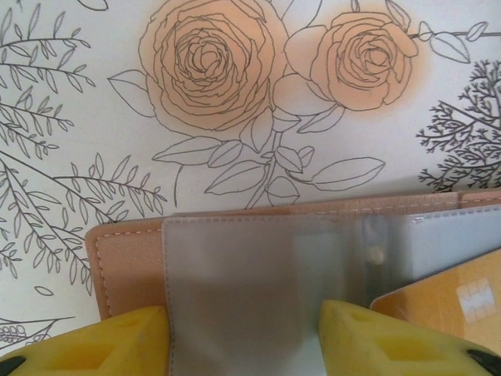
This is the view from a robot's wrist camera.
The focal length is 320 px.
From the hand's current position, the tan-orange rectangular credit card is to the right.
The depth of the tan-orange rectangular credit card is 9 cm.
